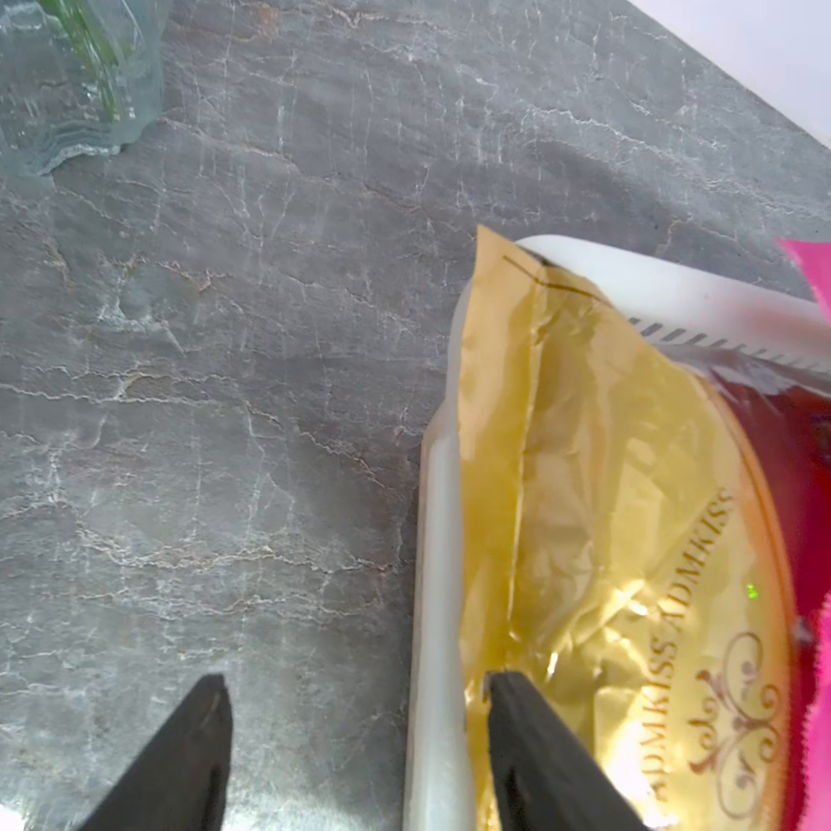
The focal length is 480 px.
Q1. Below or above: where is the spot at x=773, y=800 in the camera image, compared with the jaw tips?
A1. below

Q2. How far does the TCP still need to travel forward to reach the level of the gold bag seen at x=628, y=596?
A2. 1.1 in

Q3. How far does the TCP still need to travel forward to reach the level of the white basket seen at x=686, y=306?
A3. 3.9 in

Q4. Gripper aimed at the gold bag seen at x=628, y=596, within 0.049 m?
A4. no

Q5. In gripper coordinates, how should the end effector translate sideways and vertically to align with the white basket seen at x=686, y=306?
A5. 4.4 in right, 1.9 in up

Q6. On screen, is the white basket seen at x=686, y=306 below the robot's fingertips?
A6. no

